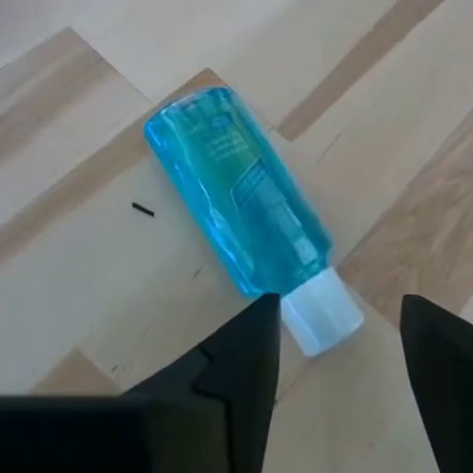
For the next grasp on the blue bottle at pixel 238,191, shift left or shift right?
left
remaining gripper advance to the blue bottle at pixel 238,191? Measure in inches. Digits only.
1.2
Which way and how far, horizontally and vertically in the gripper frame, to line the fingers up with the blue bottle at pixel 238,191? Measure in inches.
left: 1.2, up: 0.9
